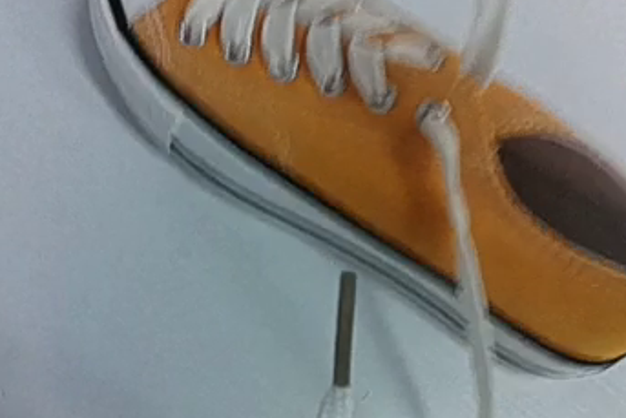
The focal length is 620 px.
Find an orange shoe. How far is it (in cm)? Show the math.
Location: (276, 79)
Opposite edges: (334, 249), (452, 52)
Size in pixels = √((452 − 334)² + (249 − 52)²) = 230 px
Real size ≈ 7.6 cm
Distance = focal length × real size ÷ size in pixels = 620 × 7.6 ÷ 230 = 20.5 cm
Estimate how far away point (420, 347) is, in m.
0.22
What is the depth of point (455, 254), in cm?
18.8
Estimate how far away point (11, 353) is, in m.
0.19
